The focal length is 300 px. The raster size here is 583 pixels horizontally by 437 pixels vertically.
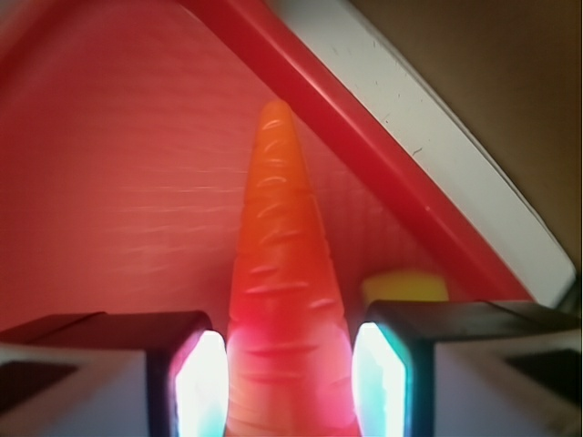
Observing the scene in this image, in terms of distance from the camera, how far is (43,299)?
11.6 cm

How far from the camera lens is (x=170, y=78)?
125 millimetres

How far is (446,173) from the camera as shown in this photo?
137 millimetres

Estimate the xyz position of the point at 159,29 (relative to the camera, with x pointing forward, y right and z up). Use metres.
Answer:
(0.124, -0.050, 0.083)

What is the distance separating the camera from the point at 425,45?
123 millimetres

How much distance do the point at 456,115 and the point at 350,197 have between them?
67 mm

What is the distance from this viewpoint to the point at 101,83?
12.1 cm

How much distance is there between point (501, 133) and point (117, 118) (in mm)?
165

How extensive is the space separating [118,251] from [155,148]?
4.5cm

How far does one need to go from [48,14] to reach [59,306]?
120mm

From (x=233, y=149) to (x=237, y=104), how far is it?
0.020 m

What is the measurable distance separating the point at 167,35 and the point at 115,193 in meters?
0.071

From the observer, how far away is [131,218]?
4.77 inches

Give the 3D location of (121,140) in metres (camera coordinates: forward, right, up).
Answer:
(0.122, -0.064, 0.034)

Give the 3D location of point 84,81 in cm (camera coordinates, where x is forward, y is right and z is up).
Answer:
(12.0, -8.1, 6.0)

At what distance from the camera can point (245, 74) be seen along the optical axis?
5.04 inches

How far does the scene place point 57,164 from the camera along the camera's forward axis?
0.118 metres

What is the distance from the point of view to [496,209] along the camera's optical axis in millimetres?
138
